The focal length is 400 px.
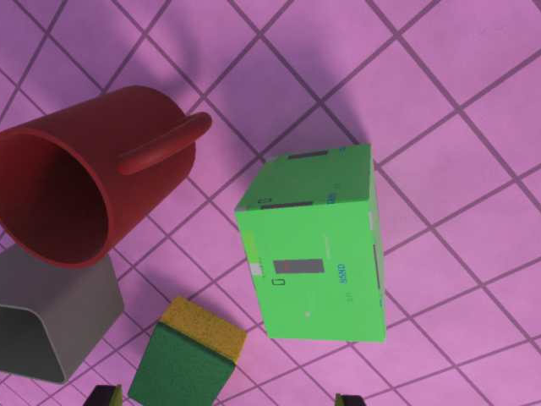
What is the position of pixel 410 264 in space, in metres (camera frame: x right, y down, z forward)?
(0.091, 0.040, 0.268)

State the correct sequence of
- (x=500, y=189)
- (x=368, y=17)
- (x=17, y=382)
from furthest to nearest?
(x=17, y=382), (x=500, y=189), (x=368, y=17)

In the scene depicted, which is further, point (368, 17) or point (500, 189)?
point (500, 189)

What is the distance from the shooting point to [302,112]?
0.785 feet

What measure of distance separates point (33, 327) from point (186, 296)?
0.495 ft

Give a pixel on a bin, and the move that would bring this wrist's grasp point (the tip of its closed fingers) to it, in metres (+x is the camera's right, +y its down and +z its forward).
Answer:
(20, 333), offset (-0.212, 0.059, 0.221)

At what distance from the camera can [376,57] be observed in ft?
0.71

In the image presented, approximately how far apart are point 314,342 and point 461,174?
6.63 inches

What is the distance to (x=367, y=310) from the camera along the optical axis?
0.20 meters

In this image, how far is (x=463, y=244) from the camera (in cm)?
25.4

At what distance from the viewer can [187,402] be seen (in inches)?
12.93

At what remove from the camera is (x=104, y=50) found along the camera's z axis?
249mm

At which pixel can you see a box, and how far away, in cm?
[316, 245], 18.8 cm

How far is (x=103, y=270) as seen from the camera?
322 mm

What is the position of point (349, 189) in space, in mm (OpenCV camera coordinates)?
(36, -6, 184)

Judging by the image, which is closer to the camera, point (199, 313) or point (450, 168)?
point (450, 168)

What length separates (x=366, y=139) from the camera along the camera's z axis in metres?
0.24

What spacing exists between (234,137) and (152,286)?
158 mm

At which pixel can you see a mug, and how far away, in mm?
[66,194], 240 mm

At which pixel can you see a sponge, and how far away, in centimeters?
(187, 358), 30.4 centimeters

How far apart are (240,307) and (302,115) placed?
0.16 meters
